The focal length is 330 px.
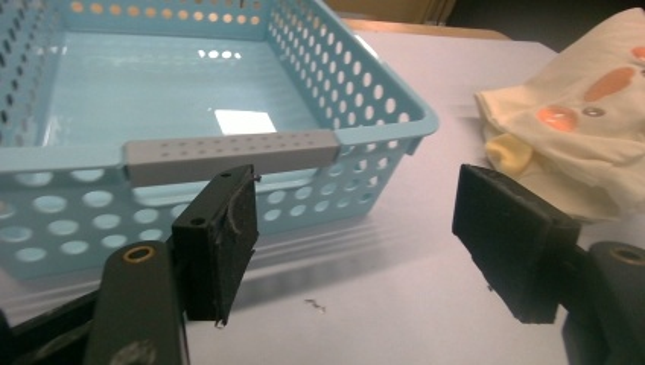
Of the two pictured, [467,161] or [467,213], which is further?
[467,161]

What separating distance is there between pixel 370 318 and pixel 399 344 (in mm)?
19

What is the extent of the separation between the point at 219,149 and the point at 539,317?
0.10m

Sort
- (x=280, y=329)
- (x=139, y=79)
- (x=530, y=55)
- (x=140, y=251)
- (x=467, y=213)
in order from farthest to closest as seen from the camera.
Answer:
(x=530, y=55), (x=139, y=79), (x=280, y=329), (x=467, y=213), (x=140, y=251)

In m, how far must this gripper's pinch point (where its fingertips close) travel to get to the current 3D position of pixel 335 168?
0.06

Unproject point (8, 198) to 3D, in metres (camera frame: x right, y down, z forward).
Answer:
(-0.111, 0.006, 0.116)

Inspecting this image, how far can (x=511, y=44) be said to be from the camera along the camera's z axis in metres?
0.60

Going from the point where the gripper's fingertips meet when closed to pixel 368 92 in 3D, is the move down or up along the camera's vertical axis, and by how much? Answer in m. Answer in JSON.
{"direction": "up", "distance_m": 0.060}

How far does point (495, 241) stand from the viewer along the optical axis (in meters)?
0.09

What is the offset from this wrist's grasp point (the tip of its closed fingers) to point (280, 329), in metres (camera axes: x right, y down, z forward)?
(-0.030, 0.070, 0.049)

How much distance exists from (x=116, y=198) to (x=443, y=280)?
7.12 inches

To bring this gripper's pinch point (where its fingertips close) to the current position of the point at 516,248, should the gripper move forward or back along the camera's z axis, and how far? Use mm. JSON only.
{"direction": "back", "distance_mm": 31}

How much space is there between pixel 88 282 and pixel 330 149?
0.430 feet

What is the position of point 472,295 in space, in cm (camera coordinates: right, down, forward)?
(9.1, 6.9, 19.9)

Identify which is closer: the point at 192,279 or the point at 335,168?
the point at 192,279

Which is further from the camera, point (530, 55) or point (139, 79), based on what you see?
point (530, 55)

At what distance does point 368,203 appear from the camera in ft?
0.70

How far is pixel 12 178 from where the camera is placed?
0.11m

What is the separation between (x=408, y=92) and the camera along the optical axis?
0.18 meters

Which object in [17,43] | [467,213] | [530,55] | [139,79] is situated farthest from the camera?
[530,55]

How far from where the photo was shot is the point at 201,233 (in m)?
0.07

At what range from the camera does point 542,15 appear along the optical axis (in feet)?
3.52

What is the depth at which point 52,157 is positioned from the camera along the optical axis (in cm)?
10.9

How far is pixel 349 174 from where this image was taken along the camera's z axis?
0.590 ft

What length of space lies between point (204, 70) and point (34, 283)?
223mm

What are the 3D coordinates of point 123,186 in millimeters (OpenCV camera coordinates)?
(-78, 1, 130)

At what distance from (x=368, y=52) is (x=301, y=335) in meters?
0.17
